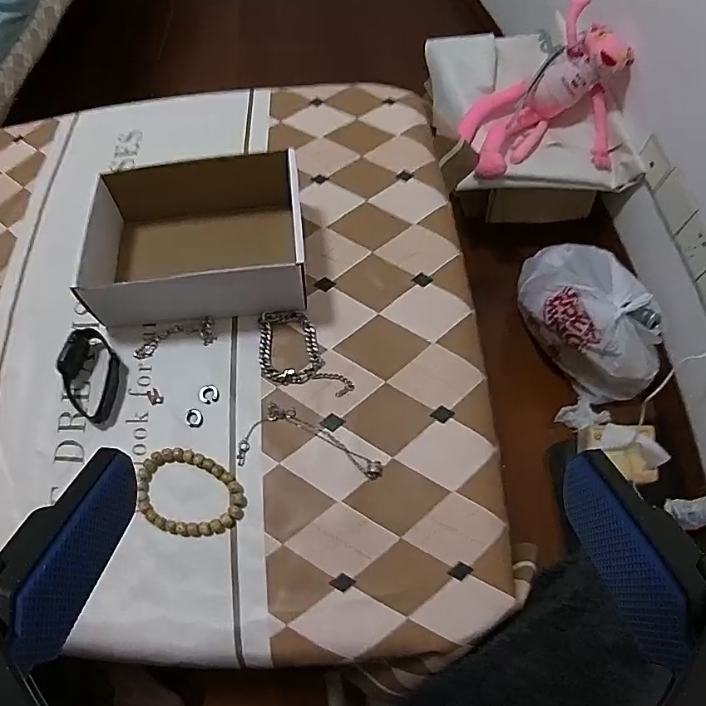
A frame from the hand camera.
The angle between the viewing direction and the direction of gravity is 23°.
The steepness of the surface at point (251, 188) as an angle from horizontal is 88°.
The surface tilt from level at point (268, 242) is 2°.
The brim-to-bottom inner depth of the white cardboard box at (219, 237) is 2.7 inches.
